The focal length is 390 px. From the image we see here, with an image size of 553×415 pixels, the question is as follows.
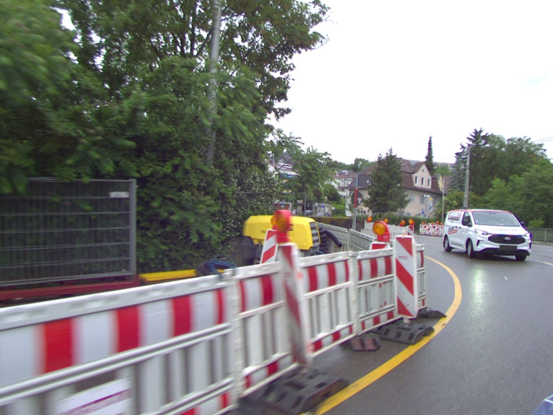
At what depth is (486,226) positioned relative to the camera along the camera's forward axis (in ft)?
50.7

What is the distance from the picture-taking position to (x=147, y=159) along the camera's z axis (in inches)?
327

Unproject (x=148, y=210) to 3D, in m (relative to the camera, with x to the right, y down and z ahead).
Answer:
(-2.93, 0.07, 8.57)

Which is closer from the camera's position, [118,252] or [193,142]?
[118,252]

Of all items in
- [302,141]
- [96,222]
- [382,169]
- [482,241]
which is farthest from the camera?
[382,169]

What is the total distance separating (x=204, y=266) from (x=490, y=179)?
228 ft

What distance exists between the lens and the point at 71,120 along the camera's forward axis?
6.72 meters

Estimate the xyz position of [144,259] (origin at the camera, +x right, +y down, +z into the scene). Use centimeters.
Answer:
(-292, 110, 826)

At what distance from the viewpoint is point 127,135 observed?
7.82 meters

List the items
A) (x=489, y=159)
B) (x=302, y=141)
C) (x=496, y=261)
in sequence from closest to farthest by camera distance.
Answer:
(x=302, y=141), (x=496, y=261), (x=489, y=159)

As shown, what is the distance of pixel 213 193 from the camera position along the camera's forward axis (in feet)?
31.5

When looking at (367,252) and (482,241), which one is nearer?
(367,252)

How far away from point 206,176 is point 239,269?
2557 millimetres

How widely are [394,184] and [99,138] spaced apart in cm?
5632

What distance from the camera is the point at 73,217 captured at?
7085mm

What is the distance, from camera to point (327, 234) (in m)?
11.4

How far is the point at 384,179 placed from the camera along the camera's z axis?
60.6m

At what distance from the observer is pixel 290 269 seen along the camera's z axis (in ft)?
33.0

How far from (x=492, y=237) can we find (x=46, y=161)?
1497 cm

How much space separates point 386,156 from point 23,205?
5928 centimetres

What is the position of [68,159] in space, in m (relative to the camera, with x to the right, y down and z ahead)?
(-3.61, -0.79, 6.42)

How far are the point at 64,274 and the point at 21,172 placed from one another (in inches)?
82.0

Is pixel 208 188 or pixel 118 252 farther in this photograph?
pixel 208 188
